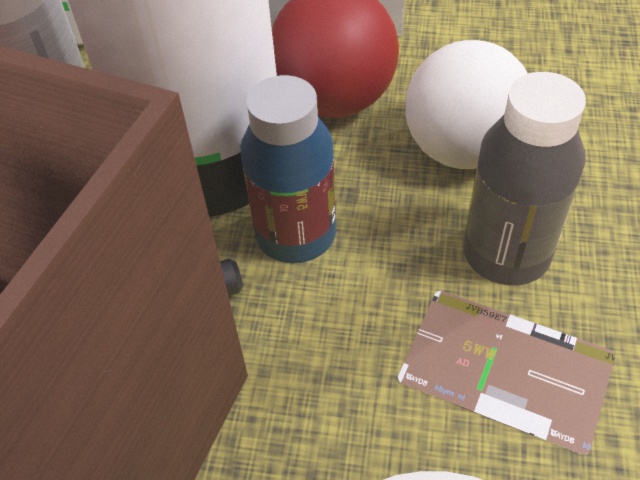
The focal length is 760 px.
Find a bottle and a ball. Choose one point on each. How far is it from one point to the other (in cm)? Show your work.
Bottle: at (289, 171), depth ≈ 33.4 cm
Ball: at (459, 99), depth ≈ 37.1 cm
Offset in the image plane ≈ 9.0 cm
Depth offset = 37.1 − 33.4 = 3.7 cm
Straight-line distance = √(offset in the image plane² + depth offset²) = √(9.0² + 3.7²) = 9.7 cm
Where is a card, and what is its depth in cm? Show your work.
Pixel: (510, 371)
Edge pixels: (418, 332), (601, 404)
Span in the image = √((601 − 418)² + (404 − 332)²) = 197 px
Physical span ≈ 8.5 cm
Distance from the camera = focal length × physical span / span in the image = 760 × 8.5 / 197 = 32.8 cm
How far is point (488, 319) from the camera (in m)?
0.361
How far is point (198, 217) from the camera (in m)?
0.250
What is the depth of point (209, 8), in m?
0.311
